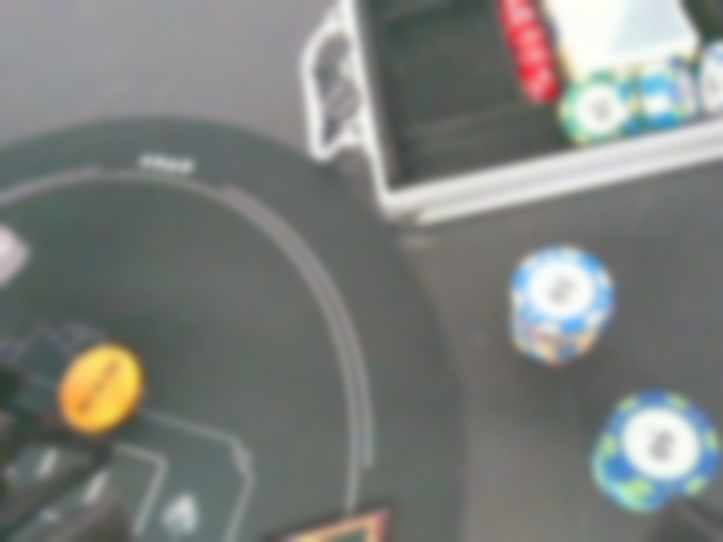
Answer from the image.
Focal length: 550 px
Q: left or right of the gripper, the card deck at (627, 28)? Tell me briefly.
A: The answer is right.
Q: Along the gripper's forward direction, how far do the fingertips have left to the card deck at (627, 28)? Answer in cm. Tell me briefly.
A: Roughly 27.5 cm.
